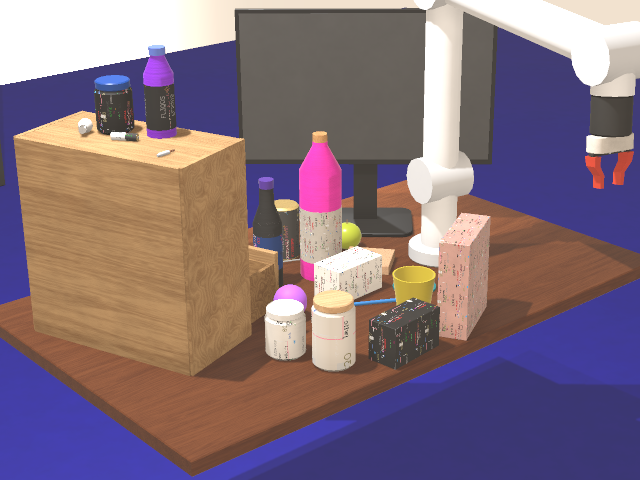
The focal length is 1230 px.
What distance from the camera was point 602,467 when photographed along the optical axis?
3.18m

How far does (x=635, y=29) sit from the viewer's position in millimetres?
2092

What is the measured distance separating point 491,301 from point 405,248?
32.3 centimetres

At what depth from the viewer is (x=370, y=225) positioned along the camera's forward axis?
9.364ft

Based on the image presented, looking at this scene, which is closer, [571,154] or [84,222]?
[84,222]

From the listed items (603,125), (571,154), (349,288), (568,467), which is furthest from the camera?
(571,154)

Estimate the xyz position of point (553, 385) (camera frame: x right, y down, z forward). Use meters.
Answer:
(0.679, 0.423, 3.584)

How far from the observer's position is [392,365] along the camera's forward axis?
2222 millimetres

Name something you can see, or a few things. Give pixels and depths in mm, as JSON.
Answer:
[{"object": "monitor", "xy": [354, 94], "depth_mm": 2770}]

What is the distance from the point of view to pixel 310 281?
258.7 centimetres

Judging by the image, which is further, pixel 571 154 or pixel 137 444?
pixel 571 154

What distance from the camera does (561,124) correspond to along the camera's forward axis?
19.676ft

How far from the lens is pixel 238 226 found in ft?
7.37

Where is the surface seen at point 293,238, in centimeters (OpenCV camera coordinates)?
(-5.8, -0.3, 267.4)

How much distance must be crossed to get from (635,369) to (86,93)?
12.653ft

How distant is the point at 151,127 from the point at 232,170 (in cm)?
16.8

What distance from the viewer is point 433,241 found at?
2.65 meters

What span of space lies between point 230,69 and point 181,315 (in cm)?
503.1
